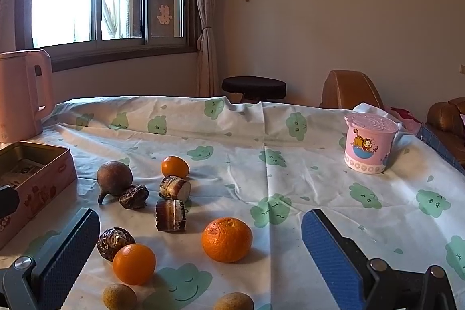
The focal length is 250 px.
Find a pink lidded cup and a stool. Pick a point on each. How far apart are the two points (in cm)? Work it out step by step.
Pink lidded cup: pixel (371, 143), depth ≈ 32.6 cm
Stool: pixel (255, 86), depth ≈ 205.2 cm
Gap across the image ≈ 50.8 cm
Depth gap = 205.2 - 32.6 = 172.6 cm
Straight-line distance = √(gap across the image² + depth gap²) = √(50.8² + 172.6²) = 179.9 cm
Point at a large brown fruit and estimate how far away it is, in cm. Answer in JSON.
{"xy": [114, 178], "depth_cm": 28.7}
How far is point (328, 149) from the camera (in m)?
0.430
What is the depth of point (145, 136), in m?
0.485
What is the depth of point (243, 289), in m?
0.178
